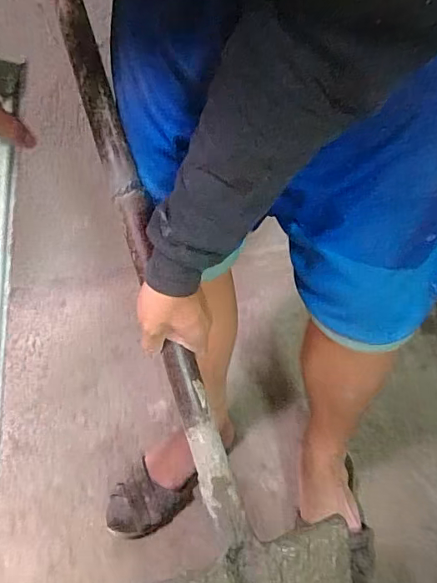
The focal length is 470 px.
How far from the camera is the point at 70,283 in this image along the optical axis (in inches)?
46.48

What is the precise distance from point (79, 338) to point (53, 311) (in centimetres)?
11.2

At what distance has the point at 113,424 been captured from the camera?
90.9cm

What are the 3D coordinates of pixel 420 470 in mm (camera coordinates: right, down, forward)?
(347, 317, 865)

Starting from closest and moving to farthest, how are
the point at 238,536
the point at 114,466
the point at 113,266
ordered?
the point at 238,536 < the point at 114,466 < the point at 113,266

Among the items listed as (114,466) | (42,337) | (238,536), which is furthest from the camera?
(42,337)

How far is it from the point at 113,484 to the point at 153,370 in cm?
26.0

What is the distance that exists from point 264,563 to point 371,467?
432mm

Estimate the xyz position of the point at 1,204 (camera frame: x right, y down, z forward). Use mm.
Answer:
(-221, -87, 456)

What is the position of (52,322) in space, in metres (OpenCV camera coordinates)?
(-0.409, 0.078, 1.102)

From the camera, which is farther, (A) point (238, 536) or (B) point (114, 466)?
(B) point (114, 466)

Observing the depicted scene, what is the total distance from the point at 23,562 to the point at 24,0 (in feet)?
3.071

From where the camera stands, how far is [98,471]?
0.830 metres

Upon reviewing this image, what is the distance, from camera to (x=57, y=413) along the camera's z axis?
3.022 ft

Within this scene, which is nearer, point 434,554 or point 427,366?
point 434,554

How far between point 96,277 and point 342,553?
88.8 cm

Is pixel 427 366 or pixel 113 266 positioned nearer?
pixel 427 366

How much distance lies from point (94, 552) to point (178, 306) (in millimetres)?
524

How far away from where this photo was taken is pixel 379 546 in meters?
0.754

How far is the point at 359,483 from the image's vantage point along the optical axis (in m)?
0.822

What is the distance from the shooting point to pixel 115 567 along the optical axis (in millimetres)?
720

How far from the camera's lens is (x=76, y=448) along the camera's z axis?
2.836 ft

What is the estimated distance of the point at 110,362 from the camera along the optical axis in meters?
1.024
